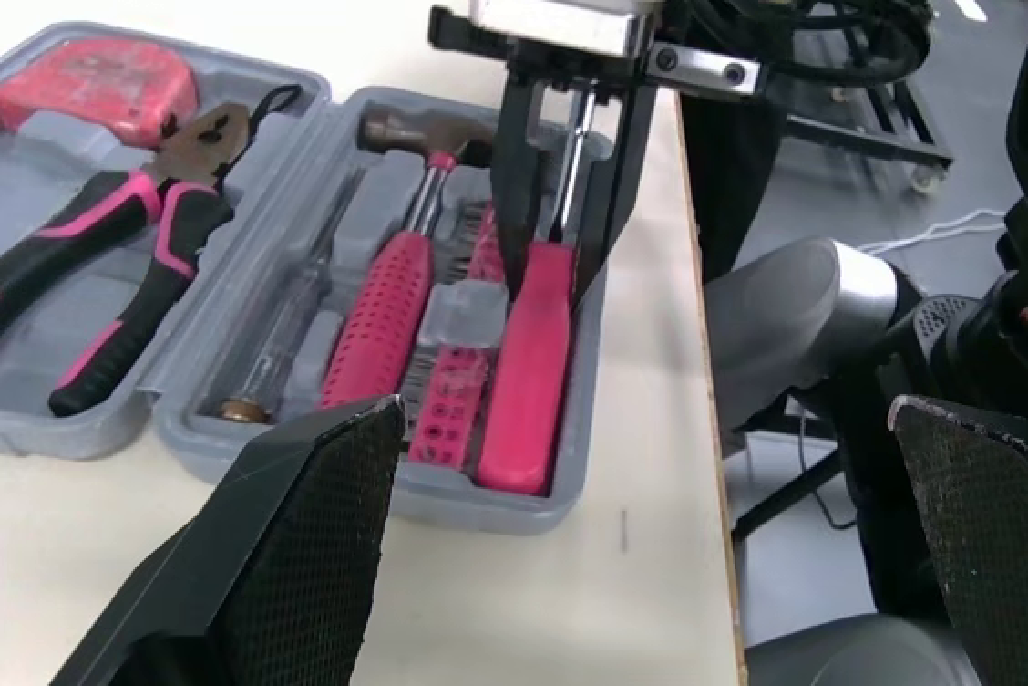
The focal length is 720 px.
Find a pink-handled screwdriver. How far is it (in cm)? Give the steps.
Location: (531, 365)
Opposite edges: (509, 490), (585, 94)
Size in pixels = √((585 − 509)² + (490 − 94)²) = 403 px
True size ≈ 12.3 cm
Depth = focal length × true size ÷ size in pixels = 720 × 12.3 ÷ 403 = 22.0 cm
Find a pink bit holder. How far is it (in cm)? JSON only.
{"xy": [447, 409], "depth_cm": 21.2}
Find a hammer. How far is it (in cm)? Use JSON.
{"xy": [392, 303], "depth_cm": 23.4}
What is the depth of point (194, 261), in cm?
23.1
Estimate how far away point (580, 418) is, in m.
0.22
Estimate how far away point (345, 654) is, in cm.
7.8
